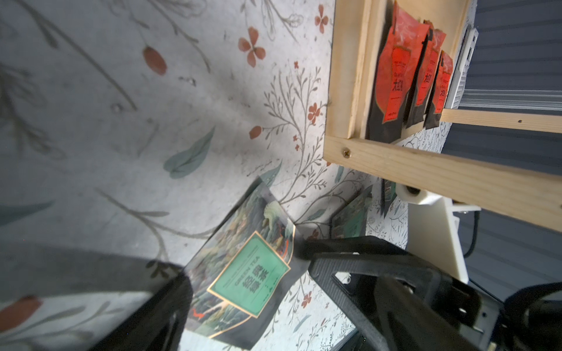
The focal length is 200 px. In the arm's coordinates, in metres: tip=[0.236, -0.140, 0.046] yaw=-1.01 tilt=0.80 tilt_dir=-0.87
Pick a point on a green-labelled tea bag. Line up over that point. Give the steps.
Green-labelled tea bag: pixel (252, 273)
Spot straight below the gripper: (240, 250)
Error right in the picture ≈ 0.007 m
Error up in the picture ≈ -0.022 m
Picture right, in the arm's axes = (cos(yaw), sin(yaw)) = (cos(-1.01), sin(-1.01)) = (0.532, -0.847)
Picture up, in the arm's axes = (-sin(yaw), cos(yaw)) = (0.847, 0.532)
Move = error right · picture right + error up · picture up = 0.007 · (0.532, -0.847) + (-0.022) · (0.847, 0.532) = (-0.015, -0.018) m
Target = tip + move = (0.236, -0.140) + (-0.015, -0.018) = (0.221, -0.158) m
Distance to move = √((-0.015)² + (-0.018)²) = 0.023 m
Lined up to begin with (within 0.02 m)? 0.023 ≥ 0.02, so no
